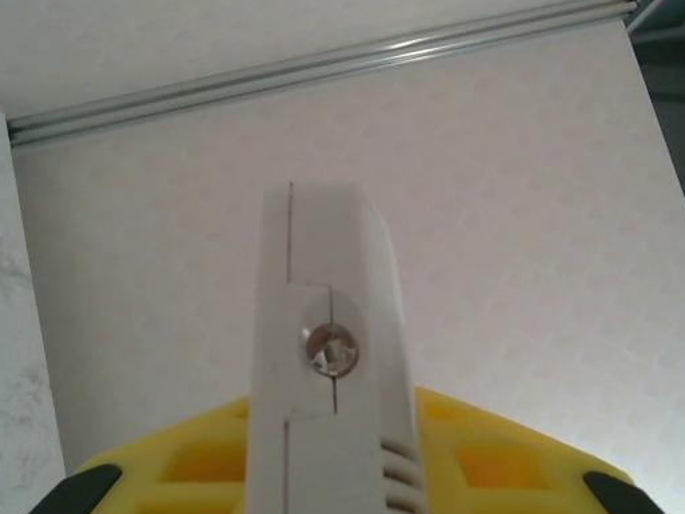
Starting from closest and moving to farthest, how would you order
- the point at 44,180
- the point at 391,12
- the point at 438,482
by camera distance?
the point at 438,482 < the point at 391,12 < the point at 44,180

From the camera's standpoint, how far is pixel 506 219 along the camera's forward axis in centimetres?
77.5

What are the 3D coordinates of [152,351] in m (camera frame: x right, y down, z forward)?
(-0.261, 0.130, 0.720)

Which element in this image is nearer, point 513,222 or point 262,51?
point 262,51

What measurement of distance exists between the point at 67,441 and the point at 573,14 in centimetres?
96.1

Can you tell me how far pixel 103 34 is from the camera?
0.604 meters

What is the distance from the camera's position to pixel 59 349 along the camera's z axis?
713 mm

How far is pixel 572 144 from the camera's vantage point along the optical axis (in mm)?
800

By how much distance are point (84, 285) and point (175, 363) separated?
6.71 inches

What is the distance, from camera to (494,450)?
7.1cm

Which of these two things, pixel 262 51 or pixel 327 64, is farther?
pixel 327 64

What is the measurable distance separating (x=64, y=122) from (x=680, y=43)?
345.6cm

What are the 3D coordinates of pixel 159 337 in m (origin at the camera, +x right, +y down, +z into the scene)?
(-0.253, 0.110, 0.724)

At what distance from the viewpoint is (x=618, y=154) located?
802 millimetres

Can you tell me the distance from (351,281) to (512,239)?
0.759 m

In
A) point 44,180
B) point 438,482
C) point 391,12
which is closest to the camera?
point 438,482

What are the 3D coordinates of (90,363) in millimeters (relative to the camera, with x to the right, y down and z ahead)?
(-344, 145, 713)

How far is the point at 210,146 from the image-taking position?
0.774 meters

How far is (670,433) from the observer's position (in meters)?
0.743

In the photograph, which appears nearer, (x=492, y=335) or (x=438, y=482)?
(x=438, y=482)

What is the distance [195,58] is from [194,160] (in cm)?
14.6

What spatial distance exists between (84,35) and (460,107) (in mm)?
521

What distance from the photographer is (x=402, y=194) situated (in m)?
0.774
